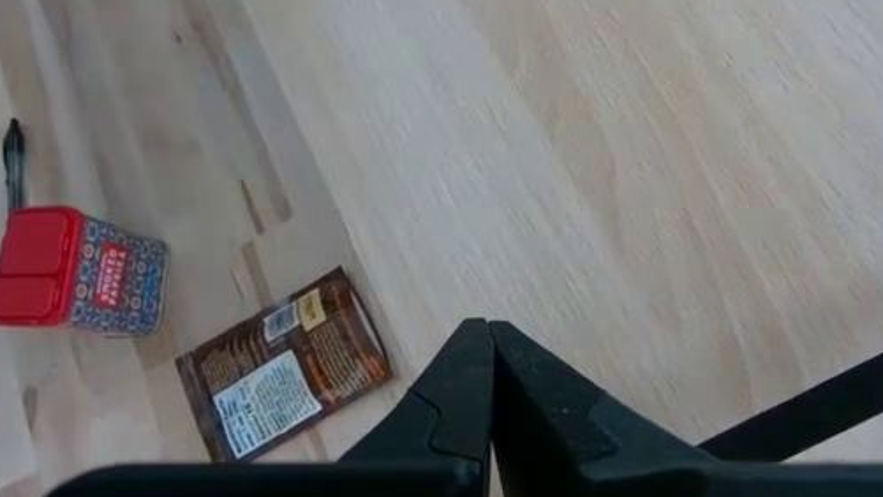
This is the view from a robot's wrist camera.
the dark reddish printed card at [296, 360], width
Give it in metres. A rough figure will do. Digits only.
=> 0.07
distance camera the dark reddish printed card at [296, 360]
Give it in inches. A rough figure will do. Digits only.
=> 13
